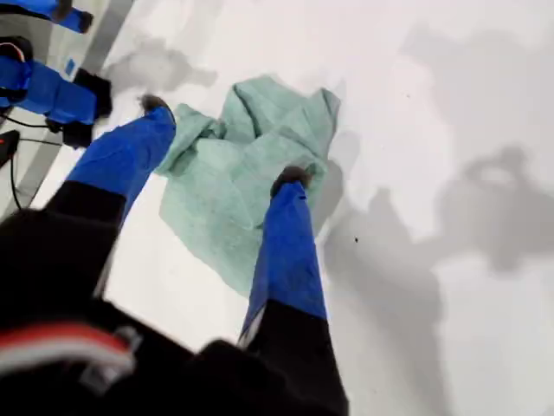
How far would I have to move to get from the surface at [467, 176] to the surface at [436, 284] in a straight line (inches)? 3
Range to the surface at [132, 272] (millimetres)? 407
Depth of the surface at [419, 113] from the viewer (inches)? 11
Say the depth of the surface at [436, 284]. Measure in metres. 0.25
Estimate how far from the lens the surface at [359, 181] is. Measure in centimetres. 29
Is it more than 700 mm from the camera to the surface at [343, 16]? Nope.
